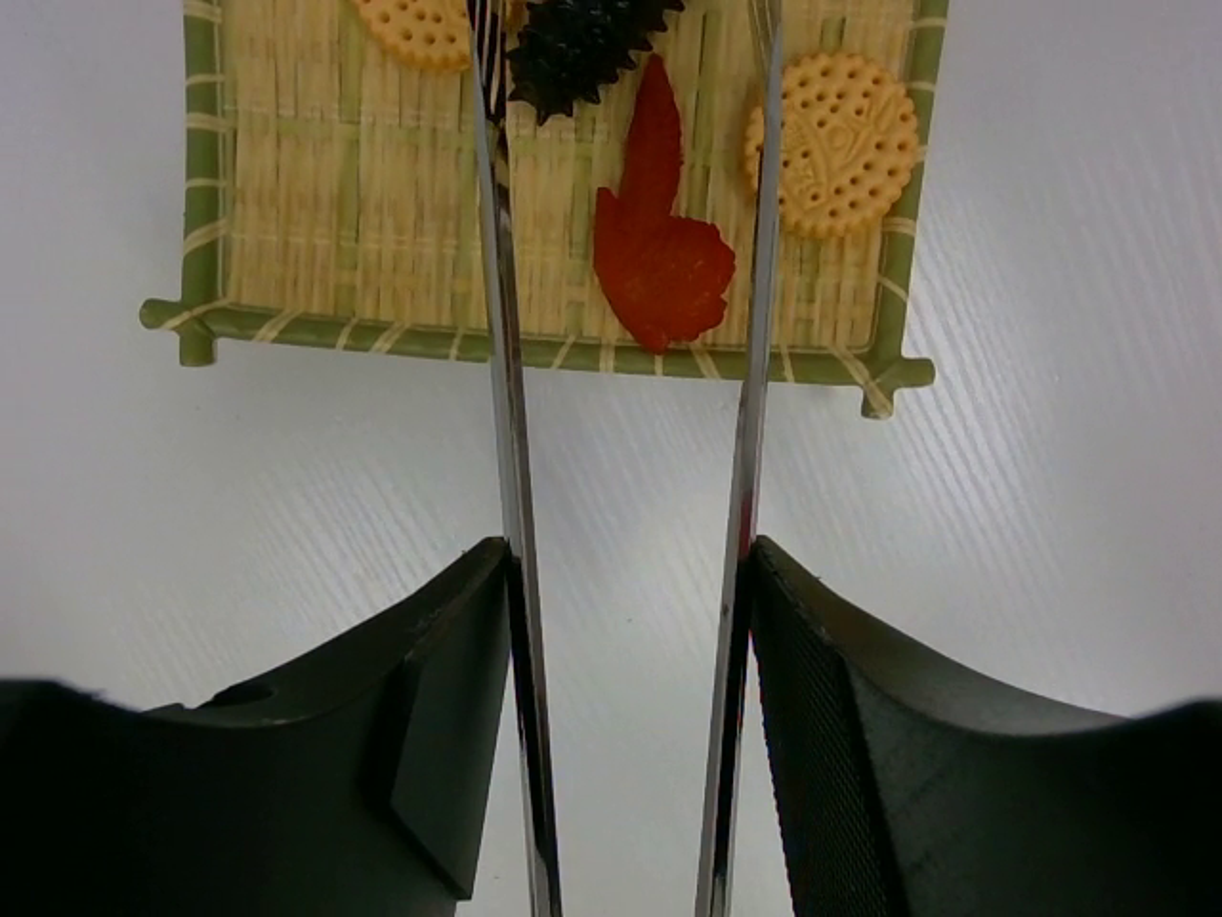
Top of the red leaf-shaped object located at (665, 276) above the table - 2.3 centimetres
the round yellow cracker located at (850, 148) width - 3.7 centimetres
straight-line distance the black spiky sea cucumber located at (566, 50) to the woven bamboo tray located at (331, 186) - 7.9 centimetres
